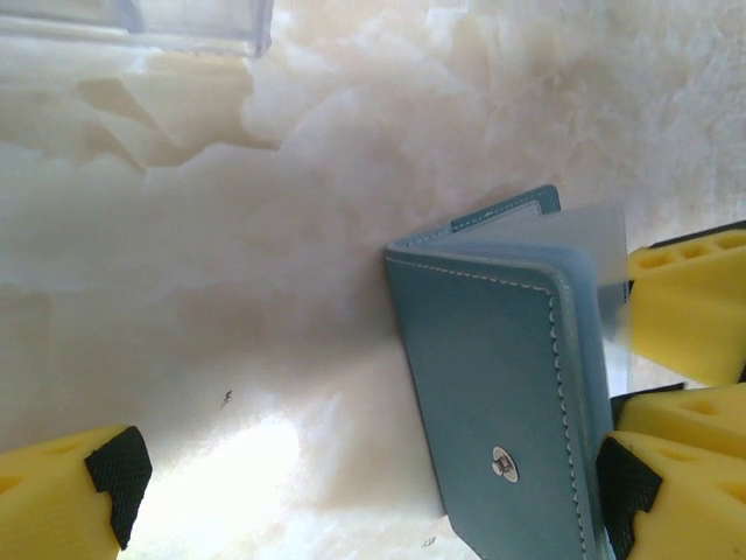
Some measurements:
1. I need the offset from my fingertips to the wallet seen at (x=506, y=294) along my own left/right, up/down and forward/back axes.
2.8 centimetres right, 2.9 centimetres up and 1.5 centimetres forward.
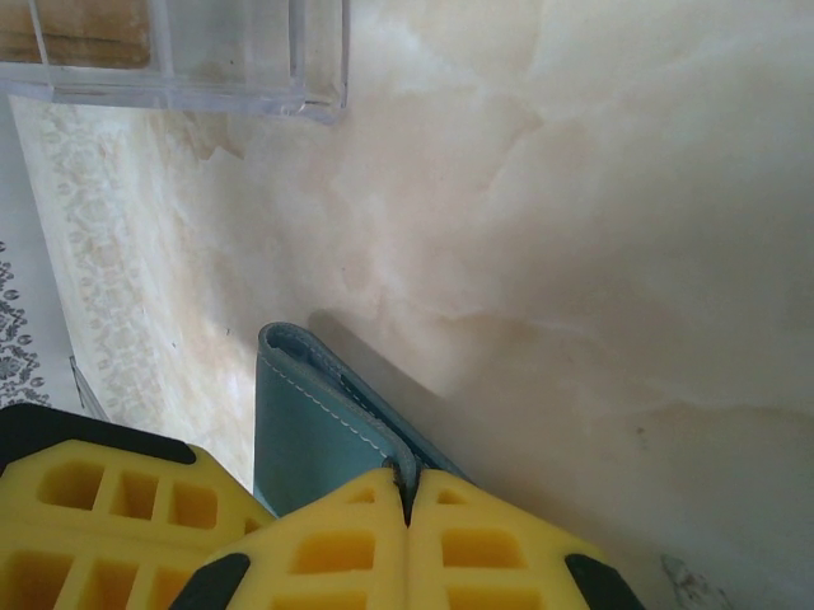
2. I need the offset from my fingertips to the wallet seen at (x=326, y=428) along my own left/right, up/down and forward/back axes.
1.8 centimetres left, 0.3 centimetres up and 1.7 centimetres forward.
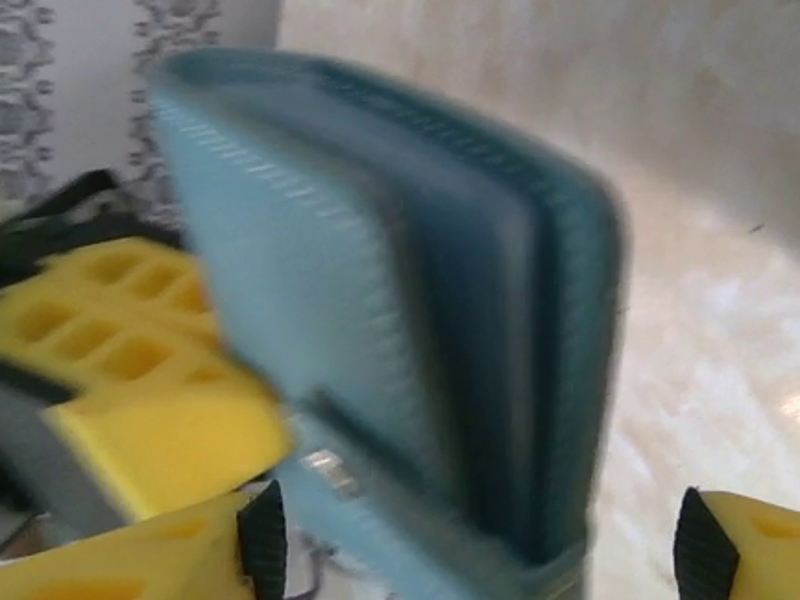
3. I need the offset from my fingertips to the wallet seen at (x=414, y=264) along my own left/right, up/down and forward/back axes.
0.8 centimetres left, 3.4 centimetres up and 0.8 centimetres forward.
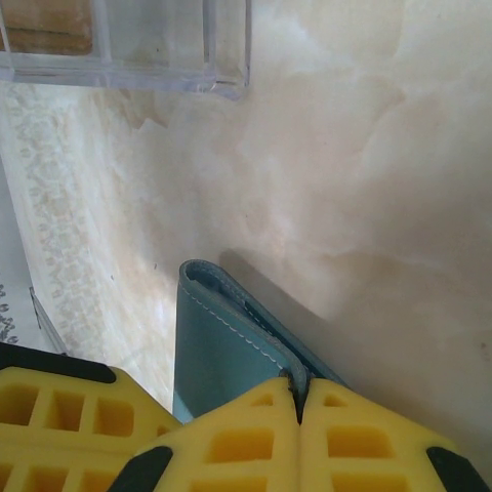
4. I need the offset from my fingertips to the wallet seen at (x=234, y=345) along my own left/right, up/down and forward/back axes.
1.8 centimetres left, 0.3 centimetres up and 1.7 centimetres forward.
